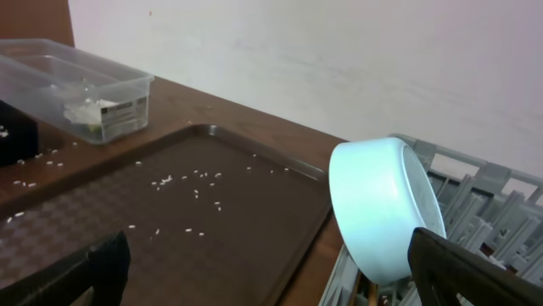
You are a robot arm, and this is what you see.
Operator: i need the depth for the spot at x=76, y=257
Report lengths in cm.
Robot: Depth: 7.1 cm.
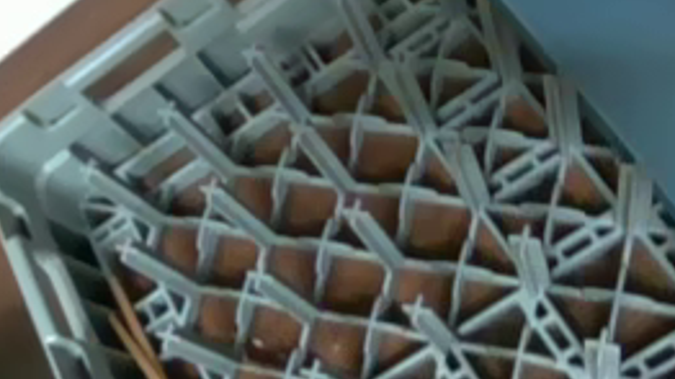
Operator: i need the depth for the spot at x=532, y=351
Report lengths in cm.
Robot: Depth: 41.7 cm.
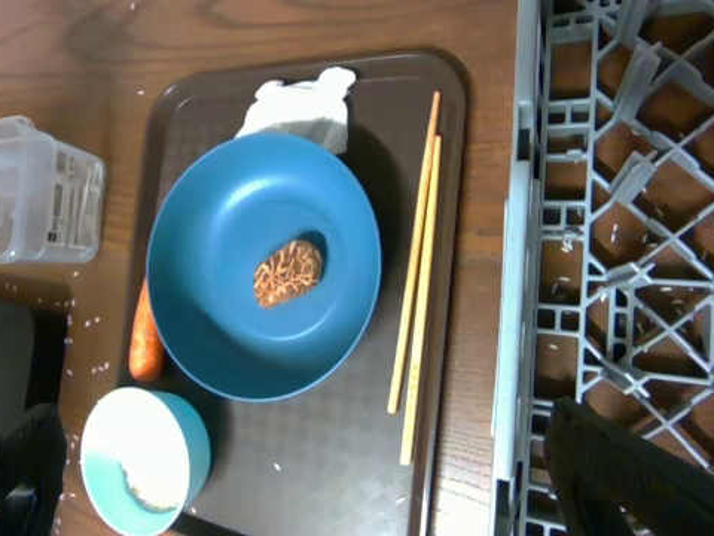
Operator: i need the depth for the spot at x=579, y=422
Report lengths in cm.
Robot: Depth: 8.9 cm.
